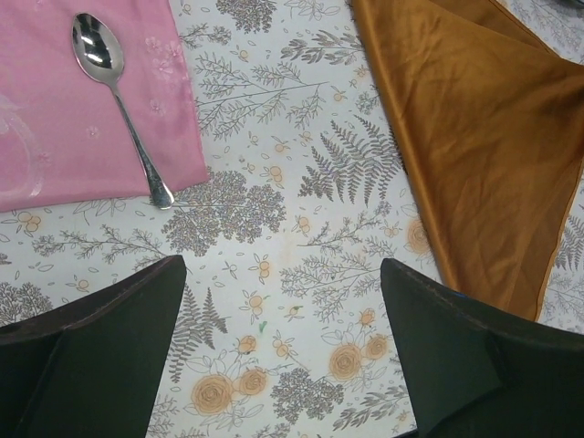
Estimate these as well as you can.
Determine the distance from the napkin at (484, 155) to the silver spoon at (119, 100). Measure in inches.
16.8in
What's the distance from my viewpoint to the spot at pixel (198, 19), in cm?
33.3cm
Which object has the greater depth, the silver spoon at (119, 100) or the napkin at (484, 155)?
The napkin
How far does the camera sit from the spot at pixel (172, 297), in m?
0.135m
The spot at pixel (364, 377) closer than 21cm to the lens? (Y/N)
N
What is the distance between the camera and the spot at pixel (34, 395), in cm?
6.2cm
